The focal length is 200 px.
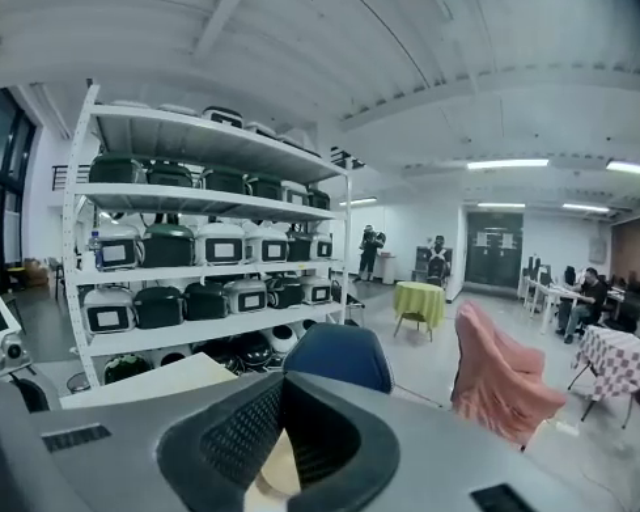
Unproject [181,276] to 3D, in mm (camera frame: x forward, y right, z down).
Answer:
(876, -726, 100)

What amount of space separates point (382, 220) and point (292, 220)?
4098mm

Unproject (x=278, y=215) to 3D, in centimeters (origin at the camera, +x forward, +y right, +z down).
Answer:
(170.4, -36.2, -36.3)

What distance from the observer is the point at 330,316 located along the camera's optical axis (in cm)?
202.4

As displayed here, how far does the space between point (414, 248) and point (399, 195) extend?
144.0 cm

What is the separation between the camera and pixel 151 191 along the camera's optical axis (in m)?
0.74

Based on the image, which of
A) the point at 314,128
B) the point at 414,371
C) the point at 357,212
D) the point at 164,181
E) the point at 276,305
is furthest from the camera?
the point at 357,212

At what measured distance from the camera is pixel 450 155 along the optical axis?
315.1cm

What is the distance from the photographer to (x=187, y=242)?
0.97 m

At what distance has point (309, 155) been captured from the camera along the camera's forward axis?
1491 millimetres

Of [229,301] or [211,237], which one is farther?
[229,301]

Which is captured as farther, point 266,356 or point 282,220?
point 282,220

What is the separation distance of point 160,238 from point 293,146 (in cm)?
132.2

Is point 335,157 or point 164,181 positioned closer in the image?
point 164,181

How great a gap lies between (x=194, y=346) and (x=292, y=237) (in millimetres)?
1155

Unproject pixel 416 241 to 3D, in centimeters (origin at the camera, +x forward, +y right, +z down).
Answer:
(494.0, 247.2, -39.0)

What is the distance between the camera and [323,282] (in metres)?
1.90

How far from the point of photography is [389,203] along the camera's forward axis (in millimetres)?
5415

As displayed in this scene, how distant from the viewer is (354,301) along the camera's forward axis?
2.38 m

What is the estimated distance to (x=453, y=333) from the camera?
2697 mm

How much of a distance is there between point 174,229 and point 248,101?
1.70 metres

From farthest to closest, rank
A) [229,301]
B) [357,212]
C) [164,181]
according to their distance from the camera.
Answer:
[357,212] > [229,301] > [164,181]

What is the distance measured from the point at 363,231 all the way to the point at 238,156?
16.216 ft
